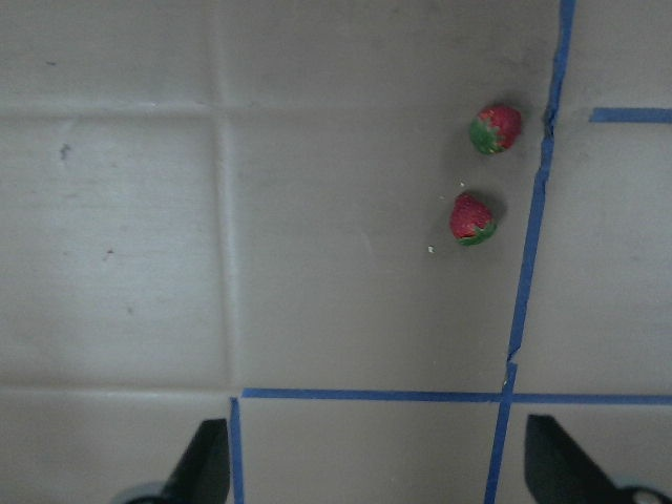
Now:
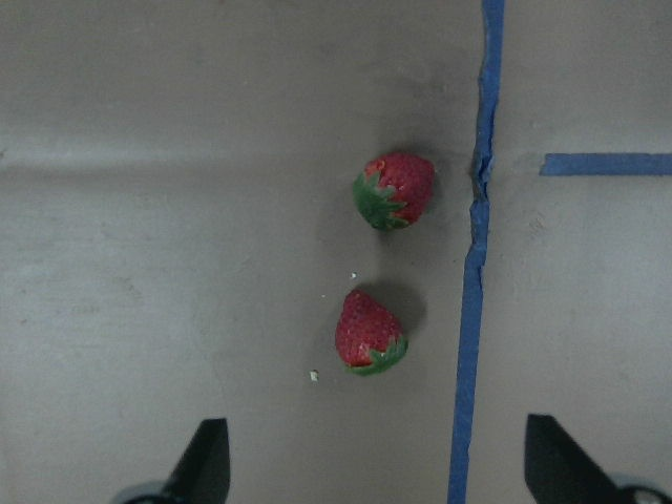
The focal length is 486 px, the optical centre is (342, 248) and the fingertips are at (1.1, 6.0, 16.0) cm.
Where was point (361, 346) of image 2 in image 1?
[468, 225]
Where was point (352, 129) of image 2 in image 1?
[470, 90]
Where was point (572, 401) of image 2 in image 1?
[599, 274]
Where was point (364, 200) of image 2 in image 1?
[478, 134]
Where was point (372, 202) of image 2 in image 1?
[483, 136]
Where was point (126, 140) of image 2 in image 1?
[329, 96]
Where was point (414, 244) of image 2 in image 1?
[503, 164]
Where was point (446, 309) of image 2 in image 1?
[520, 208]
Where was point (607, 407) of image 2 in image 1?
[623, 279]
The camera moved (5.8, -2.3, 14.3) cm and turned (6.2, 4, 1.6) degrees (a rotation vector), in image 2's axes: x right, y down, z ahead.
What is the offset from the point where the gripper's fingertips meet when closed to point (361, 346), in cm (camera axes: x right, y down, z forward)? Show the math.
In image 1: (468, 225)
Lens distortion: small
With the camera's turn undone = (468, 225) rotated by (-6.2, -4, -1.6) degrees = (432, 275)
Disparity in x = 432 - 361 = 71 px
Pixels from centre = 432 - 342 = 90 px
Depth = (focal length * move right - pixels from centre * move ahead) / disparity = (486 * 5.8 - 90 * 14.3) / 71 = (2818.8 - 1287) / 71 = 1531.8 / 71 = 21.6 cm
Right of the camera = (x - centre x) * depth / focal length = (361 - 342) * 21.6 / 486 = 0.8 cm
Down from the camera = (y - centre y) * depth / focal length = (346 - 248) * 21.6 / 486 = 4.4 cm
From the fingertips = (right, down, depth) - fingertips = (0.8, 4.4, 21.6) - (1.1, 6.0, 16.0) = (-0.3, -1.6, 5.6) cm
Is that point where the fingertips would close? no
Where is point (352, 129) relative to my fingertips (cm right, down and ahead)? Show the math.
In image 1: (470, 90)
Lens distortion: small
With the camera's turn undone = (470, 90) rotated by (-6.2, -4, -1.6) degrees = (428, 145)
Disparity in x = 428 - 352 = 76 px
Pixels from centre = 428 - 342 = 86 px
Depth = (focal length * move right - pixels from centre * move ahead) / disparity = (486 * 5.8 - 86 * 14.3) / 76 = (2818.8 - 1229.8) / 76 = 1589 / 76 = 20.9 cm
Right of the camera = (x - centre x) * depth / focal length = (352 - 342) * 20.9 / 486 = 0.4 cm
Down from the camera = (y - centre y) * depth / focal length = (129 - 248) * 20.9 / 486 = -5.1 cm
From the fingertips = (right, down, depth) - fingertips = (0.4, -5.1, 20.9) - (1.1, 6.0, 16.0) = (-0.7, -11.1, 4.9) cm
Is that point where the fingertips would close? no
